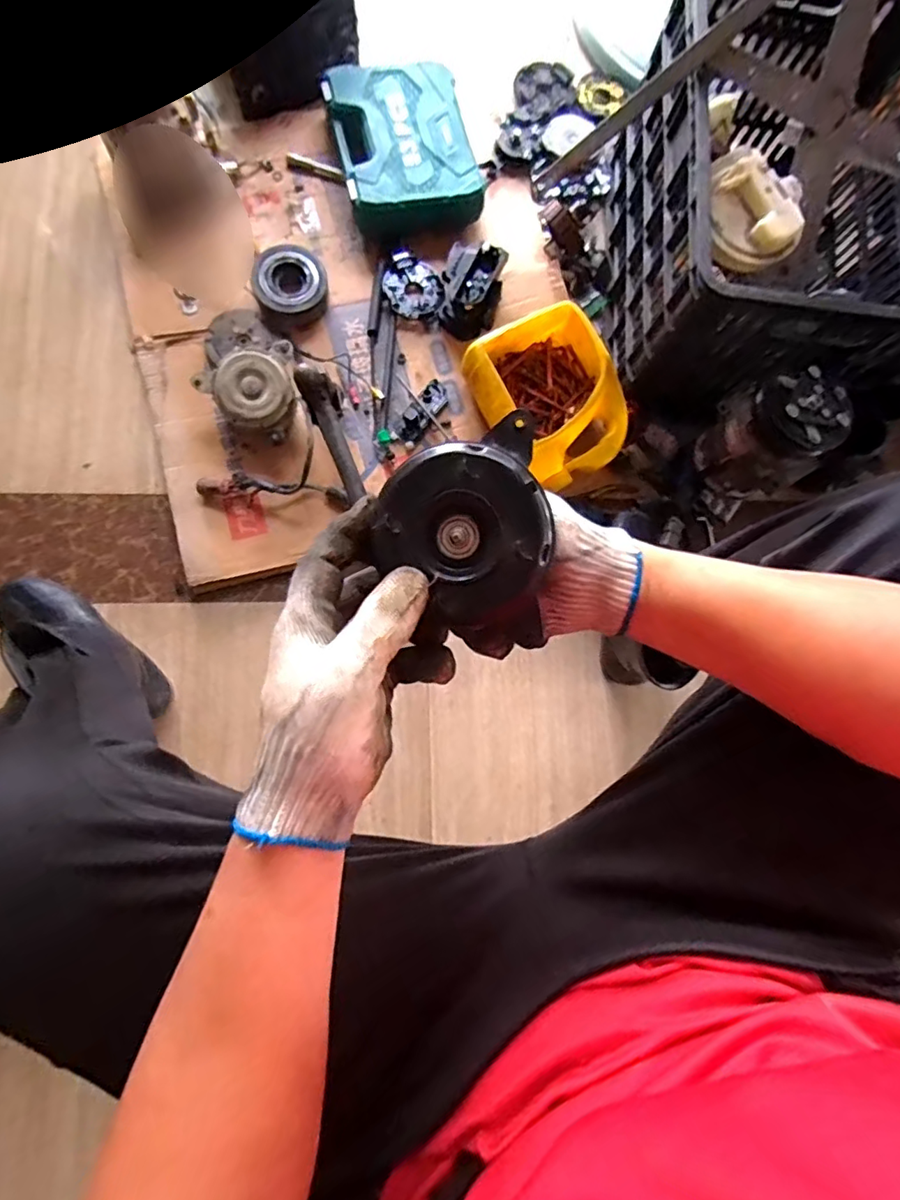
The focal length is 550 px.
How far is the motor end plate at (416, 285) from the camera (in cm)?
82.8
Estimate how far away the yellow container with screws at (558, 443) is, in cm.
76.3
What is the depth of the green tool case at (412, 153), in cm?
82.3
